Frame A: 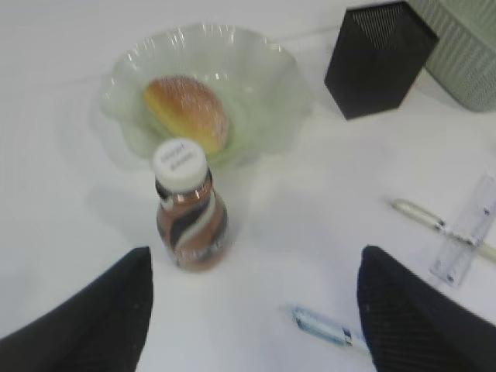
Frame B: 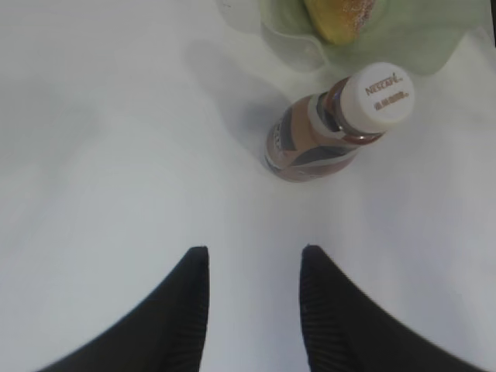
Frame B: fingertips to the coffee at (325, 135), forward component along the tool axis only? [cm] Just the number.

11.4

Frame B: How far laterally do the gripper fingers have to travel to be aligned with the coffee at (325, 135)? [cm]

right: 4.2

